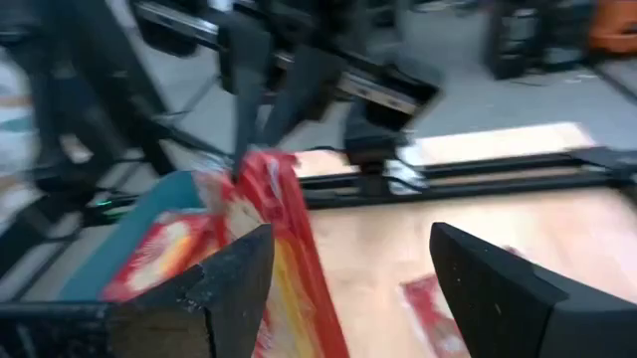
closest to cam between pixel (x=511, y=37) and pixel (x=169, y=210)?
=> pixel (x=169, y=210)
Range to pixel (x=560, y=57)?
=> around 2.28 metres
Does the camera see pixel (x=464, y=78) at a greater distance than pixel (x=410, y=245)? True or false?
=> true
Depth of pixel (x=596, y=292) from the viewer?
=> around 0.06 metres
